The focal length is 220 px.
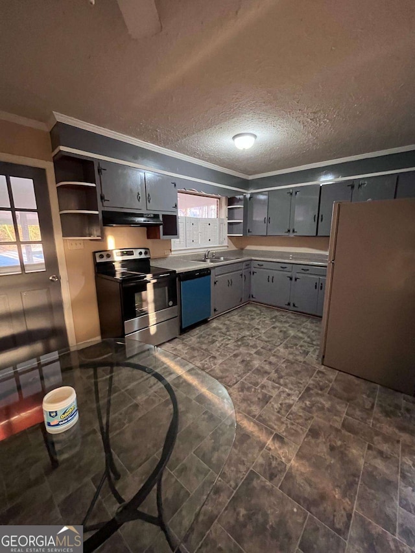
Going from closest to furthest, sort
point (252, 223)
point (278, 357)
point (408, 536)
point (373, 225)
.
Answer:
1. point (408, 536)
2. point (373, 225)
3. point (278, 357)
4. point (252, 223)

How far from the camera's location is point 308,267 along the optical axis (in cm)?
373

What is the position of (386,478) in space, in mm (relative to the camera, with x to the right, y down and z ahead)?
(1073, 1207, 1333)

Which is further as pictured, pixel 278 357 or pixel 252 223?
pixel 252 223

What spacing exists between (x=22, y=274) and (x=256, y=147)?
315cm

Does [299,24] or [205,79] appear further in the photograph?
[205,79]

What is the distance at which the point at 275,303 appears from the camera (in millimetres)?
4203

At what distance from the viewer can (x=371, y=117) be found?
2.14 meters

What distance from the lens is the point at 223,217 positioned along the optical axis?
4512 mm

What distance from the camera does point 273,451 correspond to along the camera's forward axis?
58.6 inches

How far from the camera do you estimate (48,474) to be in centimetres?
95

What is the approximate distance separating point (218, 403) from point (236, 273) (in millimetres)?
2900

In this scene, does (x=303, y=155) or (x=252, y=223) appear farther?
(x=252, y=223)

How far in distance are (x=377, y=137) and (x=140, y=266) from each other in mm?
3370

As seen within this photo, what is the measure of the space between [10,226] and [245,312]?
343 centimetres

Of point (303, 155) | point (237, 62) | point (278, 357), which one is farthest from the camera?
point (303, 155)

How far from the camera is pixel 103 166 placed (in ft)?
7.99

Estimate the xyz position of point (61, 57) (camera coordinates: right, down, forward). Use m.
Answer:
(-0.93, -1.39, 1.42)

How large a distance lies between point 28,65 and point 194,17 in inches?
46.1

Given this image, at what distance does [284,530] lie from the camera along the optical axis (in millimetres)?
1097

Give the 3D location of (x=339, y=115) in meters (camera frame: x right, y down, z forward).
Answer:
(1.26, -1.54, 2.13)

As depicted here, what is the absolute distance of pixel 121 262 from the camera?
116 inches

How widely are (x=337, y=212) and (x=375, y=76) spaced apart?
1011mm
